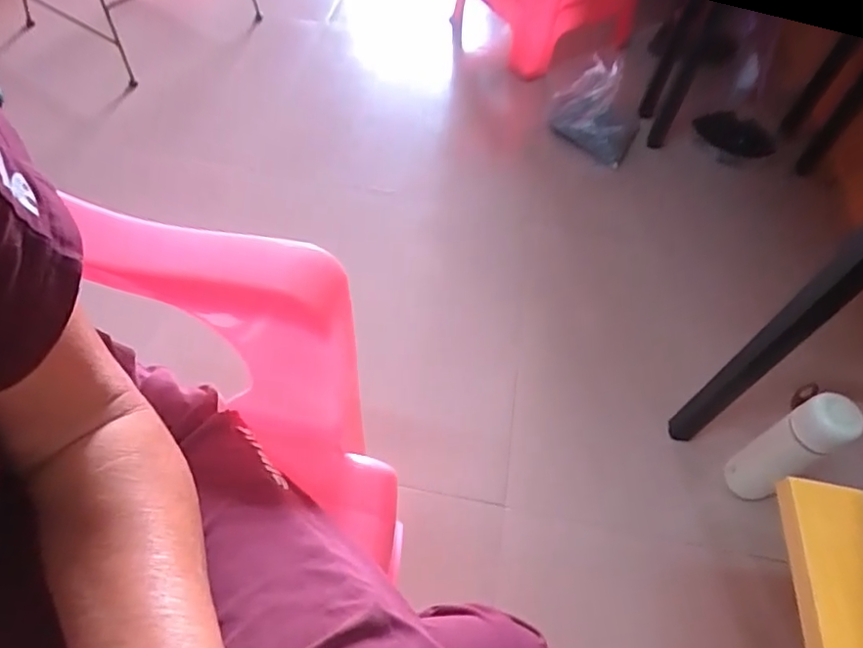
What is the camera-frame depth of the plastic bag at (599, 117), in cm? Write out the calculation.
Edges: (621, 58), (566, 140)
Real size parallel to the image plane ≈ 23.0 cm
Size in the image = √((621 - 566)² + (140 - 58)²) = 99 px
Focal length ≈ 570 px
Depth = focal length × real size / size in the image = 570 × 23.0 / 99 = 132.4 cm
